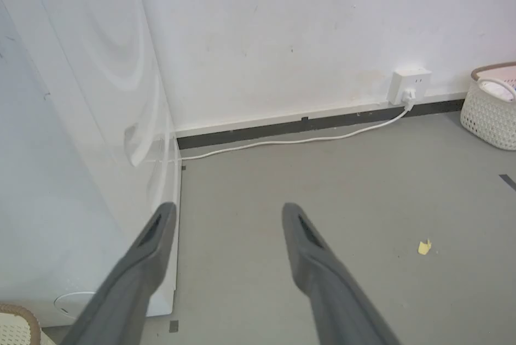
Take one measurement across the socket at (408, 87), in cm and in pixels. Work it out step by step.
Physical span ≈ 10.6 cm
Opposite edges: (389, 87), (427, 87)
Span in the image = 427 - 389 = 38 px
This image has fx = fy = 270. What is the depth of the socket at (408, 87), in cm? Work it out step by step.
Depth = focal length · physical span / span in the image = 270 · 10.6 / 38 = 75.3 cm
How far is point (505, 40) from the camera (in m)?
0.699
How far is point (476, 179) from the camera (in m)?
0.627
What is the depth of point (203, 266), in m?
0.551
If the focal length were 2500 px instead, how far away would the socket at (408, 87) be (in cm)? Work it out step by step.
Depth = focal length · physical span / span in the image = 2500 · 10.6 / 38 = 697.4 cm
